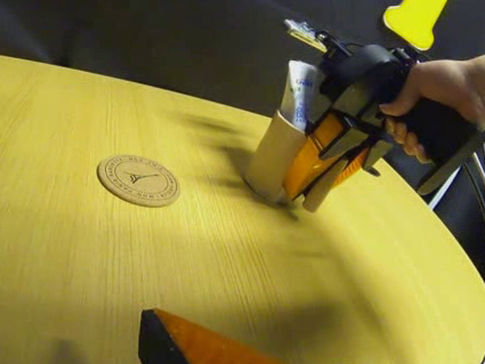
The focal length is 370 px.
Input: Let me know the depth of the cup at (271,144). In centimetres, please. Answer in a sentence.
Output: The z-distance from the camera to the cup at (271,144) is 44.3 cm.
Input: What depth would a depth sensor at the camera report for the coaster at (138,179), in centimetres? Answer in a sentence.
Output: The distance from the camera to the coaster at (138,179) is 36.6 cm.
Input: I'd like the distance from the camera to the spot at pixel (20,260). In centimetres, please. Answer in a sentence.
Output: In this image, the depth of the spot at pixel (20,260) is roughly 21.2 cm.
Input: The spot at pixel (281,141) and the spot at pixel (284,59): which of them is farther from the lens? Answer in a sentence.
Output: Of the spot at pixel (281,141) and the spot at pixel (284,59), the one farther from the camera is the spot at pixel (284,59).
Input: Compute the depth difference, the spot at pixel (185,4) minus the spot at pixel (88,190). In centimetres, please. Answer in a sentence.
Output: The spot at pixel (185,4) is farther from the camera than the spot at pixel (88,190) by 22.3 cm.
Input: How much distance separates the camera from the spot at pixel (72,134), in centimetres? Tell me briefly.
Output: The depth of the spot at pixel (72,134) is 38.1 cm.
